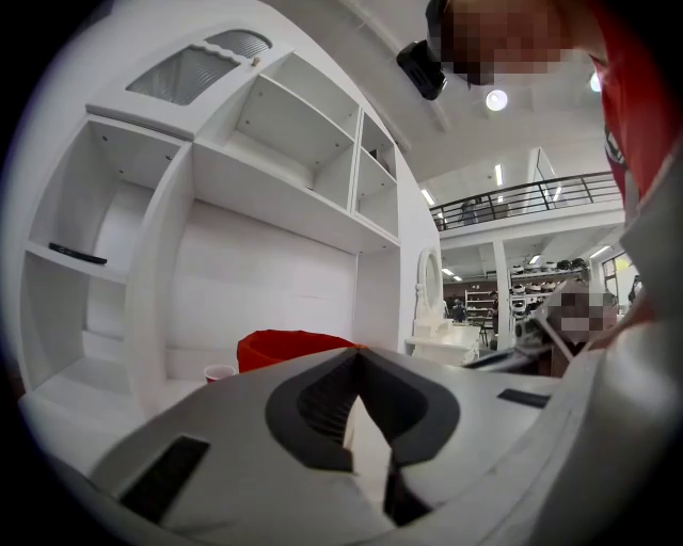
The actual distance between pixel (x=259, y=315) and pixel (x=269, y=270) is close to 14.0 cm.
The actual distance between pixel (x=465, y=226) and pixel (x=370, y=186) is close to 295.5 cm.
The actual distance between pixel (x=328, y=314) and pixel (x=203, y=342) is close to 42.3 cm.
Along the camera's viewing axis, pixel (x=259, y=315) is 44.3 cm out.
